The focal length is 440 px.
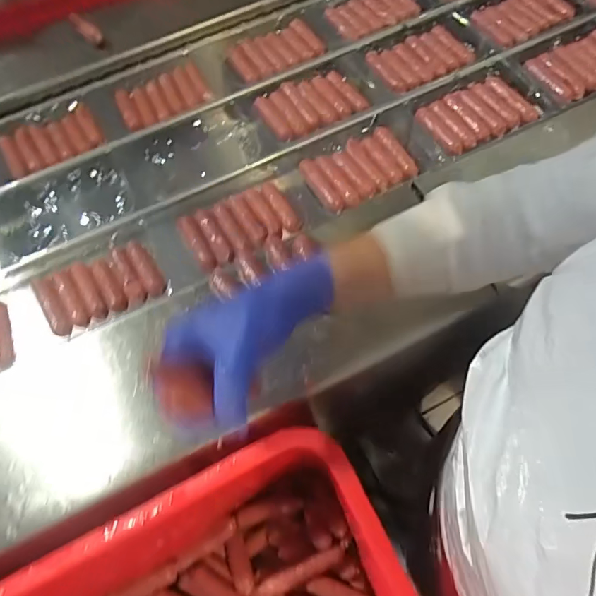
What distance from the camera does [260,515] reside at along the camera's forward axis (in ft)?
1.725

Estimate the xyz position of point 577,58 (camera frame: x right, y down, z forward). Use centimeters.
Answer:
(40.1, -34.3, 63.6)

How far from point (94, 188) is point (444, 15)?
0.590 meters

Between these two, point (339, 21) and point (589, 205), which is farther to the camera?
point (339, 21)

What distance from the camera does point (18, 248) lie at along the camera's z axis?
22.82 inches

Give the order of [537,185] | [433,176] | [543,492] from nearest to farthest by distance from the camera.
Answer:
1. [543,492]
2. [537,185]
3. [433,176]

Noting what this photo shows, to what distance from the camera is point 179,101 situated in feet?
2.182

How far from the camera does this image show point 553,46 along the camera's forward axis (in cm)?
64.5

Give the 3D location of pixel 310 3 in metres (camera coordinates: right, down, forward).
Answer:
(0.021, -0.493, 0.741)

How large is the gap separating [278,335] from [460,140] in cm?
40.6

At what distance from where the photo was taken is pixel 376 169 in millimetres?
589

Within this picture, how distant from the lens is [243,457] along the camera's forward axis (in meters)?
0.377

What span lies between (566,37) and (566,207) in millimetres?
507

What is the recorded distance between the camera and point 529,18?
67.8 centimetres

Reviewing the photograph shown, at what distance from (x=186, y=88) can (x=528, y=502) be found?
67.7 centimetres

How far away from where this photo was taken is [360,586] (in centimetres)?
49.8

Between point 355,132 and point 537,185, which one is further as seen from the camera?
point 355,132

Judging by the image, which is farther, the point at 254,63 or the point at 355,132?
the point at 254,63

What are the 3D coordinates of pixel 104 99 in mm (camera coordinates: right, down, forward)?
(-289, -295, 659)

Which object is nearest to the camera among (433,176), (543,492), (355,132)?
(543,492)

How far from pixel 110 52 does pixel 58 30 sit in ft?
0.606

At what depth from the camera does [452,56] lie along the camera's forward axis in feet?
2.118

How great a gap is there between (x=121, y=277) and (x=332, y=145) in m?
0.327
